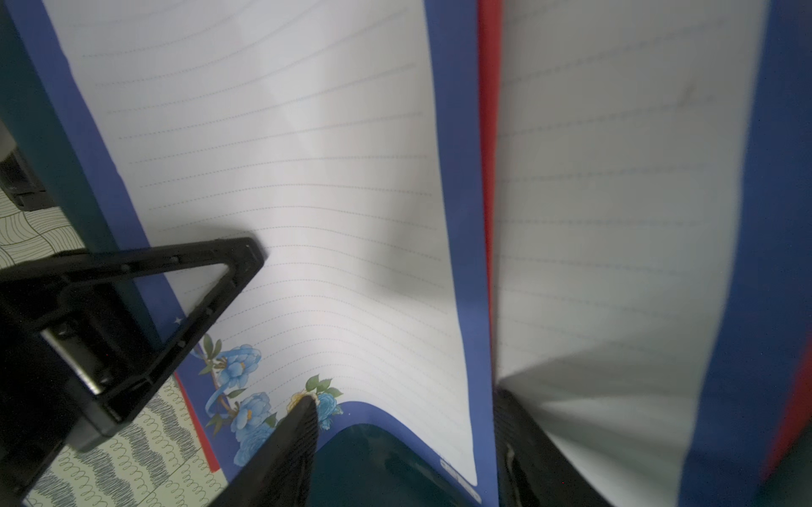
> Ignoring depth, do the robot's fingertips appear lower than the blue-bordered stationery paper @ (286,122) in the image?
Yes.
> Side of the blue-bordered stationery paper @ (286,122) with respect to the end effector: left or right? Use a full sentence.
The side of the gripper that the blue-bordered stationery paper @ (286,122) is on is the left.
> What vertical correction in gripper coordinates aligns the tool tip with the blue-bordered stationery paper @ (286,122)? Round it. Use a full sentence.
In the end effector's frame, the vertical correction needed to align with the blue-bordered stationery paper @ (286,122) is 8 centimeters up.
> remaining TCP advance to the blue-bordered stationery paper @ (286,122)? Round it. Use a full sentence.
Ignoring sideways offset, the blue-bordered stationery paper @ (286,122) is ahead of the fingertips along the gripper's pointing direction by 4 centimeters.
